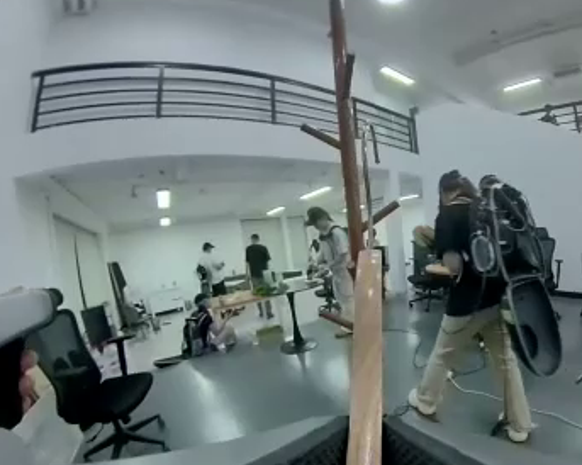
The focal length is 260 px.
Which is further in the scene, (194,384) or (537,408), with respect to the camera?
(194,384)

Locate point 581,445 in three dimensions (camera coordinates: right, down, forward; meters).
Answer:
(1.506, 1.107, 0.482)

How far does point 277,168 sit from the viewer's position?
437.6cm

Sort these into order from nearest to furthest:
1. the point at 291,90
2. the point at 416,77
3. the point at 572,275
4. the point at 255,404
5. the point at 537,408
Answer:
the point at 537,408 < the point at 255,404 < the point at 572,275 < the point at 291,90 < the point at 416,77

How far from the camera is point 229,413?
179.6 centimetres

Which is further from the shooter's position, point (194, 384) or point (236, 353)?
point (236, 353)

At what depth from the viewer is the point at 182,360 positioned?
315.1 centimetres

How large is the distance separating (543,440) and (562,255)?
334.7cm

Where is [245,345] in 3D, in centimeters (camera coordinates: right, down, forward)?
(-68.1, 149.6, 336.6)

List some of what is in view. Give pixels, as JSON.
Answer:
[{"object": "stand", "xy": [346, 126]}]

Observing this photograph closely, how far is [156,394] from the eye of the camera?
228.6 centimetres

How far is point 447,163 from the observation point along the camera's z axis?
446.2cm

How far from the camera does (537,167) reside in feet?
9.586

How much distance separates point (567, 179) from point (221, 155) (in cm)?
499.8

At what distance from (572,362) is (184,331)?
444.0 cm

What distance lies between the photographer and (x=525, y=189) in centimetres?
309.3

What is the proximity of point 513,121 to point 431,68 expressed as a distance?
279.9cm

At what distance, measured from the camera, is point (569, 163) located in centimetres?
245.7
